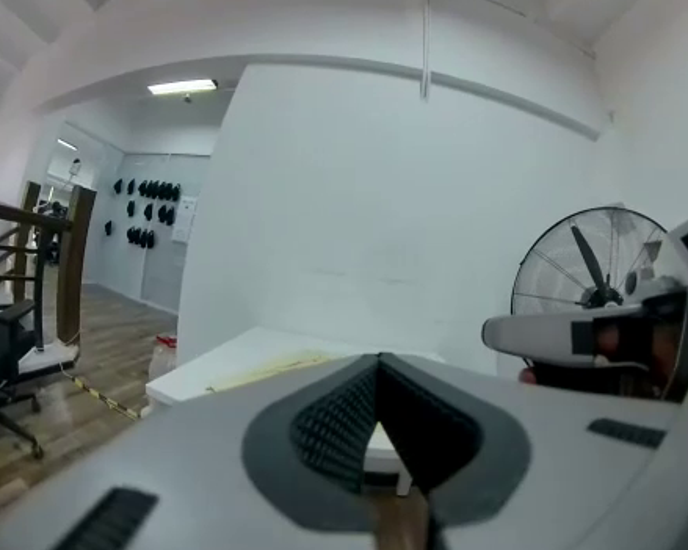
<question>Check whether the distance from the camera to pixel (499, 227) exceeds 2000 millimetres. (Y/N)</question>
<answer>N.</answer>
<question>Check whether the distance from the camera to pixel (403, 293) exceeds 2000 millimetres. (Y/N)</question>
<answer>N.</answer>
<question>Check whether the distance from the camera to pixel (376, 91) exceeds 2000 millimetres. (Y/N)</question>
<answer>N.</answer>
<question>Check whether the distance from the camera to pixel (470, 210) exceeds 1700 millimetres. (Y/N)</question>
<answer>N.</answer>
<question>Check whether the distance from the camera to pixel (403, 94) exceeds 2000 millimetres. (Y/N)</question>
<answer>N.</answer>
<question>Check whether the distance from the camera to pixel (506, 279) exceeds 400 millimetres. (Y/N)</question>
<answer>Y.</answer>
